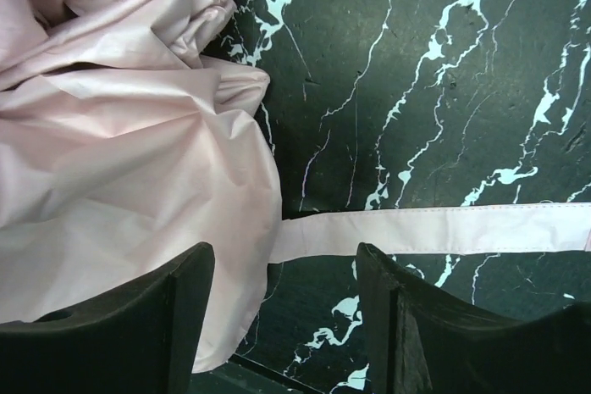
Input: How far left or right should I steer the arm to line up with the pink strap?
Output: Should be 0.098 m right.
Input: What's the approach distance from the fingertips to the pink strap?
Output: 0.048 m in the pointing direction.
